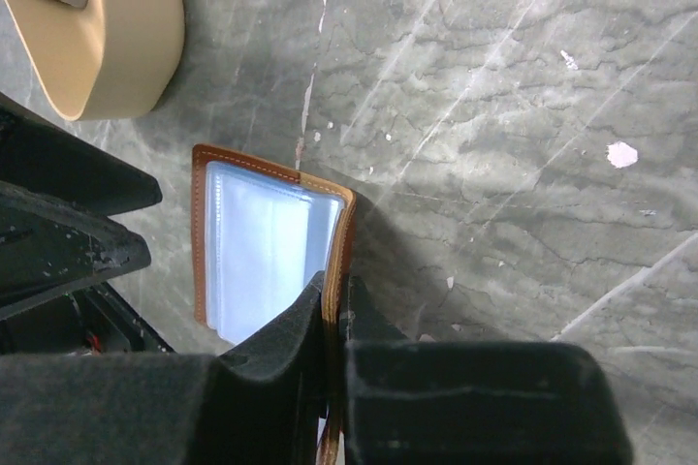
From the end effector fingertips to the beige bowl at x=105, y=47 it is 15 cm.
